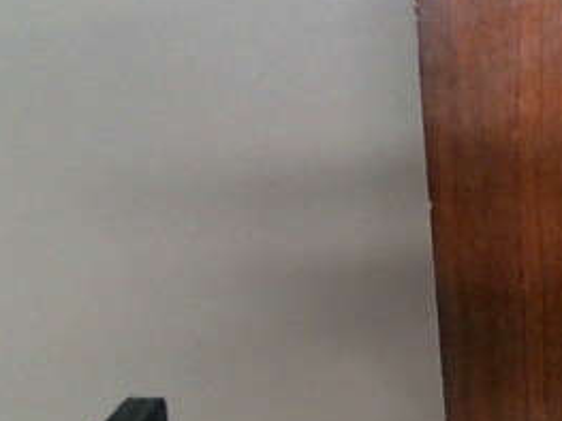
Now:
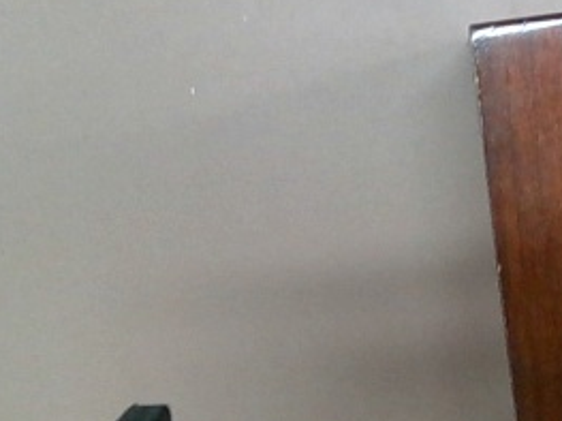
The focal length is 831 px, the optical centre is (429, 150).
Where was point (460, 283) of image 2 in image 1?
[397, 209]
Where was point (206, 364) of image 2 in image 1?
[121, 283]
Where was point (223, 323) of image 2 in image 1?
[140, 241]
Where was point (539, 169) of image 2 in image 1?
[480, 97]
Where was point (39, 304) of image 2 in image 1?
out of view
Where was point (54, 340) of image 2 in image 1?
out of view
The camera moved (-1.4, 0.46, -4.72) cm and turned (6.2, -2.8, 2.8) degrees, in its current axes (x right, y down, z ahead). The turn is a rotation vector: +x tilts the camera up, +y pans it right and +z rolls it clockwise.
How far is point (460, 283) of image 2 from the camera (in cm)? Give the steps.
Same point in image 1: (397, 209)
Lens distortion: small
With the camera's turn undone = (397, 209) rotated by (-6.2, 2.8, -2.8) degrees = (443, 301)
Parallax in y = 301 − 283 = 18 px
Pixels from centre = 301 − 150 = 151 px
Depth = (focal length × move down − pixels from centre × move ahead) ÷ parallax = (831 × 0.46 − 151 × (-4.72)) ÷ 18 = (382.26 − (-712.72)) ÷ 18 = 1094.98 ÷ 18 = 60.8 cm
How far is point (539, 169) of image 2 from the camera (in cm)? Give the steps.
Same point in image 1: (480, 97)
Lens distortion: small
With the camera's turn undone = (480, 97) rotated by (-6.2, 2.8, -2.8) degrees = (520, 184)
Parallax in x = 520 − 539 = -19 px
Pixels from centre = 520 − 429 = 91 px
Depth = (focal length × move right − pixels from centre × move ahead) ÷ parallax = (831 × (-1.4) − 91 × (-4.72)) ÷ (-19) = (-1163.4 − (-429.52)) ÷ (-19) = -733.88 ÷ (-19) = 38.6 cm
